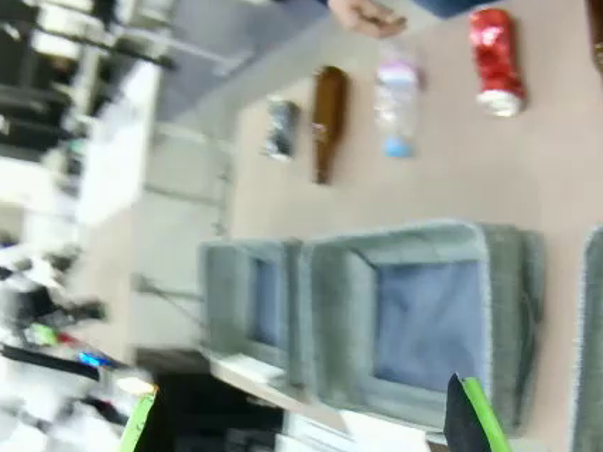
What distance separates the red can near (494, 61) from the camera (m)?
About 0.548 meters from the camera.
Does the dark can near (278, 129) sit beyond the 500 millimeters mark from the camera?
Yes.
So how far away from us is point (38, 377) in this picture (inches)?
About 30.3 inches.
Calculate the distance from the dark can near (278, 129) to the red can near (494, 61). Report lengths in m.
About 0.473 meters, straight-line.
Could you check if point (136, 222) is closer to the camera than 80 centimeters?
No.
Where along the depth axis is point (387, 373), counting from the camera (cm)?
Maybe 66.2 centimeters.
